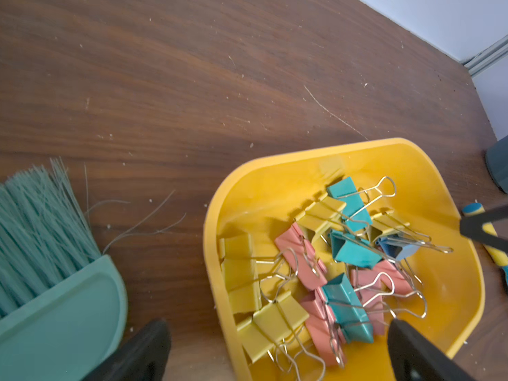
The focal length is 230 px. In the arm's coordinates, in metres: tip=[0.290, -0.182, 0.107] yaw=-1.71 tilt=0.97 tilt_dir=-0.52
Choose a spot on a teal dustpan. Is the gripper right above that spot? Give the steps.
Teal dustpan: pixel (35, 311)
Spot straight below the gripper: (217, 311)
Offset right in the image ≈ -0.100 m
Offset up in the image ≈ 0.003 m
Image right, in the arm's axes = (cos(yaw), sin(yaw)) = (cos(-1.71), sin(-1.71)) = (-0.139, -0.990)
Image up, in the arm's axes = (-sin(yaw), cos(yaw)) = (0.990, -0.139)
Move = offset right · image right + offset up · image up = -0.100 · (-0.139, -0.990) + 0.003 · (0.990, -0.139) = (0.017, 0.099) m
Goal = tip + move = (0.290, -0.182) + (0.017, 0.099) = (0.307, -0.083) m
Length of the move = √(0.017² + 0.099²) = 0.100 m
Lined up (within 0.02 m)? 0.100 ≥ 0.02, so no
